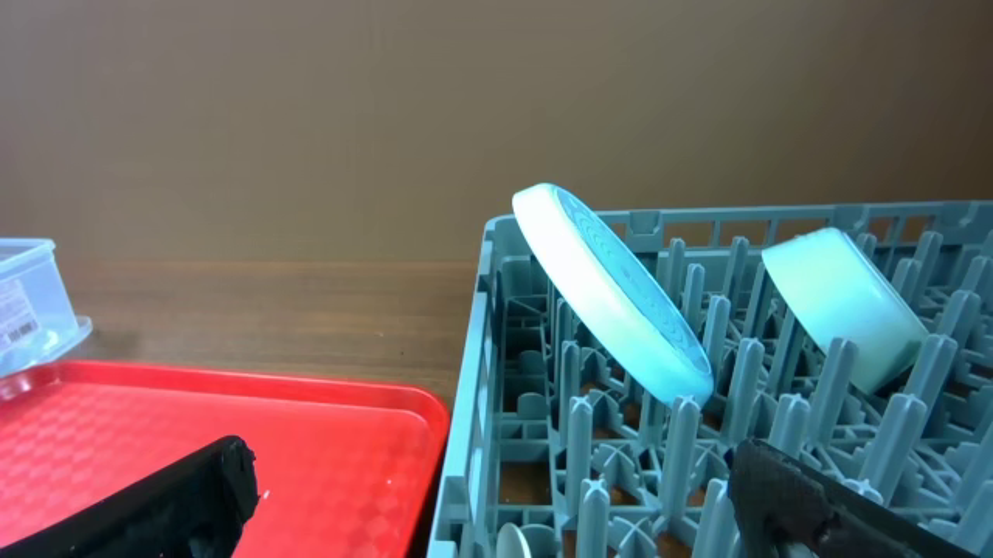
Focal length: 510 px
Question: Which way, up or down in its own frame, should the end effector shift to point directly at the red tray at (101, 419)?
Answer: down

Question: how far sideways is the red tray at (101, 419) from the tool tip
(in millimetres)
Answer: left 313 mm

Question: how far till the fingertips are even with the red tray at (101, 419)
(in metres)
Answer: 0.241 m

